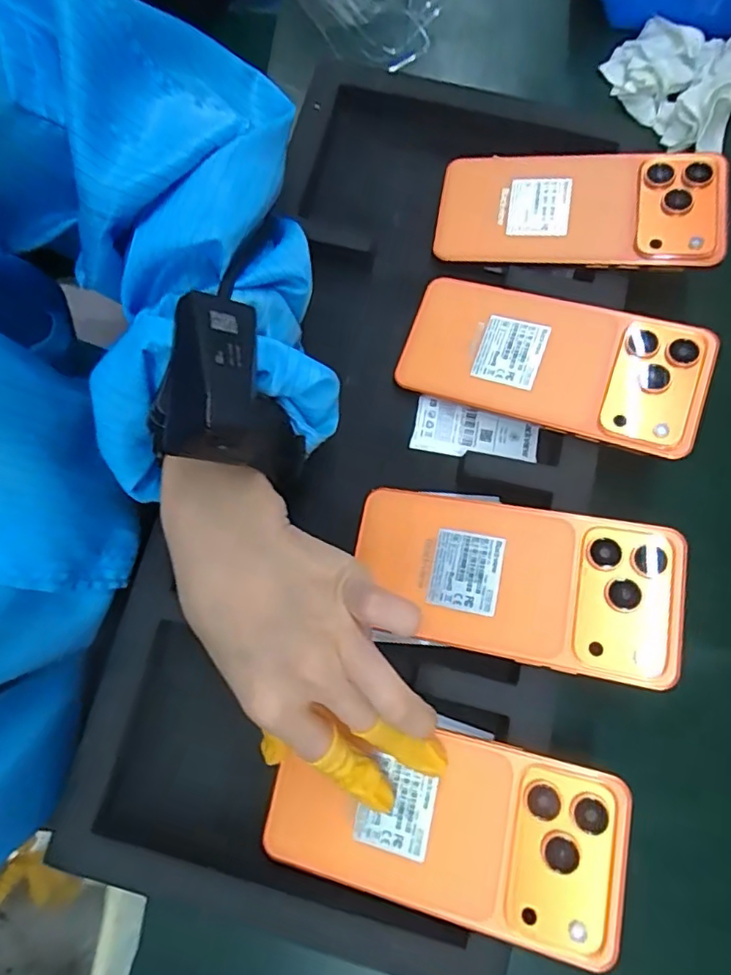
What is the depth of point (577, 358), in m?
0.32
